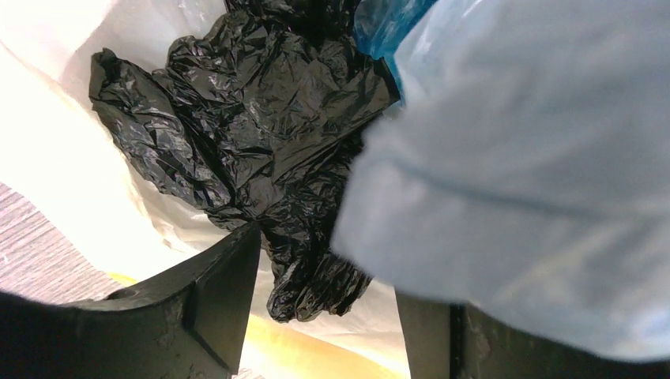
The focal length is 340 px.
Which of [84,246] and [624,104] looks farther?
[84,246]

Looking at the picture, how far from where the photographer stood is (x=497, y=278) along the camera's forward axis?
157 mm

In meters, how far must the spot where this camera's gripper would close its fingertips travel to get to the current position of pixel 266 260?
0.042

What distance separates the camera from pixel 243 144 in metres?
0.138

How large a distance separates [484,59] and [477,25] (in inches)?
0.52

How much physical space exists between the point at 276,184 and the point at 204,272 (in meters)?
0.053

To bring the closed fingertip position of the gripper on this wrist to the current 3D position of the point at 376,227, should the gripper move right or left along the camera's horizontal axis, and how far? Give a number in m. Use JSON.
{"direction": "right", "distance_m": 0.022}

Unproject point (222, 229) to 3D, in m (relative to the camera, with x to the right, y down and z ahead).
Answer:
(-0.054, 0.018, 0.170)

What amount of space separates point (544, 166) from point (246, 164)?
0.418ft

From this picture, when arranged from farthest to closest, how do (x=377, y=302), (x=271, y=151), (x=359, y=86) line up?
(x=377, y=302)
(x=271, y=151)
(x=359, y=86)

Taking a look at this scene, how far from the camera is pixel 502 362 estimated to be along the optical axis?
2.30 inches

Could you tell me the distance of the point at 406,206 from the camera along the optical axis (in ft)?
0.479

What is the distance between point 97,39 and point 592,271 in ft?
0.765

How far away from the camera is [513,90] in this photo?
0.446ft

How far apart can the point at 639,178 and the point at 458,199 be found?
0.076m

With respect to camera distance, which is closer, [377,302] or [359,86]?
[359,86]

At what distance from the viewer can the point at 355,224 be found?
0.138m

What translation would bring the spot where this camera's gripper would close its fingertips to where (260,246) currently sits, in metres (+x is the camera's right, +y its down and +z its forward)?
(-0.029, 0.006, 0.005)

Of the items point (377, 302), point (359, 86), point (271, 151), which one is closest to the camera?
point (359, 86)

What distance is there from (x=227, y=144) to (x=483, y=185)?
11.0 centimetres

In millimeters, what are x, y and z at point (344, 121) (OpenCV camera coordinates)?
(5, -25, 118)

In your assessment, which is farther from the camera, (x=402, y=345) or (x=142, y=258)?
(x=142, y=258)

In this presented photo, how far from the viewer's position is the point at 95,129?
13.7cm

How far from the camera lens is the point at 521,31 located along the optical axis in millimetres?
127

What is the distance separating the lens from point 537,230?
0.154 m

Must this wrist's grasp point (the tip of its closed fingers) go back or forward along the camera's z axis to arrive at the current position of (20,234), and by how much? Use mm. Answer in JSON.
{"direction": "forward", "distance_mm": 31}

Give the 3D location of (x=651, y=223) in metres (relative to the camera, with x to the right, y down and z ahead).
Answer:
(0.140, 0.013, 0.147)
